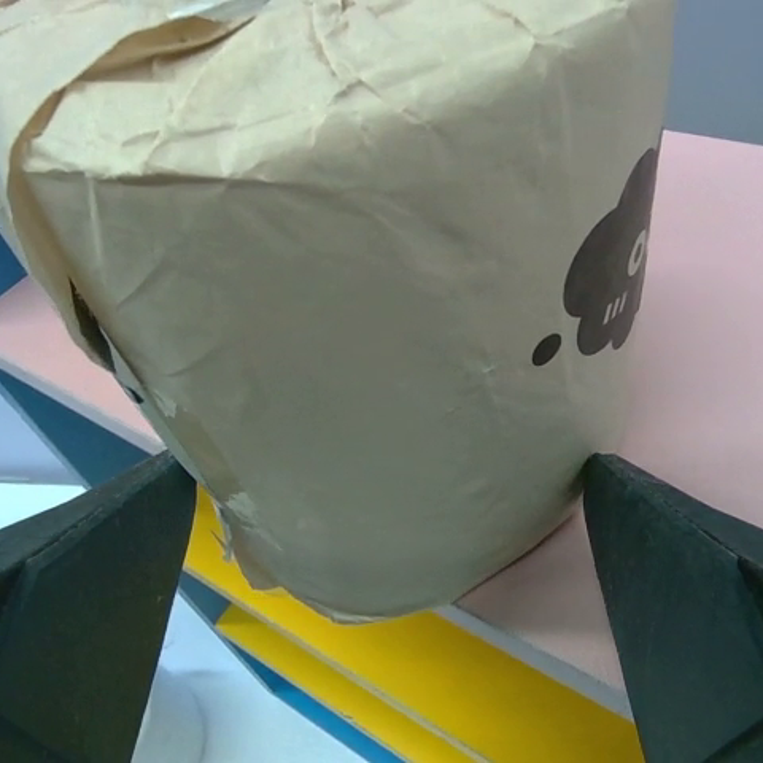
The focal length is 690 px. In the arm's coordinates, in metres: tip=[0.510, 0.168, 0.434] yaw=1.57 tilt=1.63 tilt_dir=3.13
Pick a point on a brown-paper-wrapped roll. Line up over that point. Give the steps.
Brown-paper-wrapped roll: pixel (329, 186)
Going straight down, the gripper lands at: (454, 700)
Gap right in the picture ≈ 0.009 m (measured in the arm's xy plane; from this camera angle, the point appears left of the landing spot)
Gap up in the picture ≈ -0.026 m (measured in the arm's xy plane; from this camera angle, the point appears above the landing spot)
Picture right, in the arm's axes = (cos(yaw), sin(yaw)) = (cos(1.57), sin(1.57)) = (0.001, 1.000)
Picture up, in the arm's axes = (-sin(yaw), cos(yaw)) = (-1.000, 0.001)
Move = gap right · picture right + gap up · picture up = 0.009 · (0.001, 1.000) + (-0.026) · (-1.000, 0.001) = (0.026, 0.009) m
New position = tip + move = (0.510, 0.168) + (0.026, 0.009) = (0.536, 0.177) m
Distance to move = √(0.026² + 0.009²) = 0.028 m
Already lined up (within 0.02 m)? 0.028 ≥ 0.02, so no
